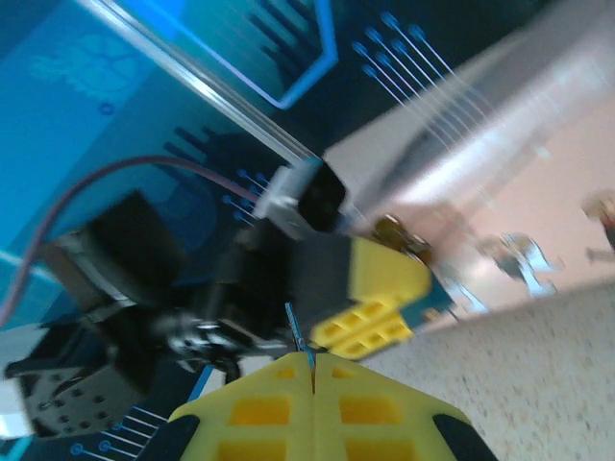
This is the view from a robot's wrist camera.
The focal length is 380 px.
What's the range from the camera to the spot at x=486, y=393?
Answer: Roughly 25.3 cm.
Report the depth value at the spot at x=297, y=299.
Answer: Looks like 19.1 cm.
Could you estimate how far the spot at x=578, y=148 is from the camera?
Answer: The camera is 12.9 cm from the spot at x=578, y=148.
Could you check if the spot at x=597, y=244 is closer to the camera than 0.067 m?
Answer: no
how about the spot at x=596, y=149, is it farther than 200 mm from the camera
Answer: no
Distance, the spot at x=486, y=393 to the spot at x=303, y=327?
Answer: About 15.7 cm, straight-line.
